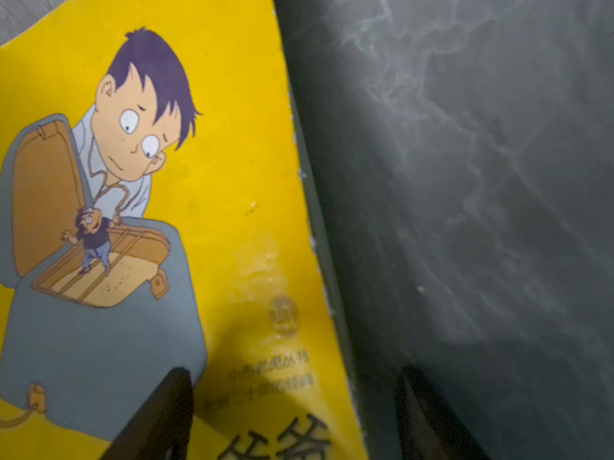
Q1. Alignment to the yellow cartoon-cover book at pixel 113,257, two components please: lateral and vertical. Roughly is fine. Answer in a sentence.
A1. Adjust 5cm left and 1cm up.

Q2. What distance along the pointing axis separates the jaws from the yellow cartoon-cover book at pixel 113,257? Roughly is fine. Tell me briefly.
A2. 3cm ahead.

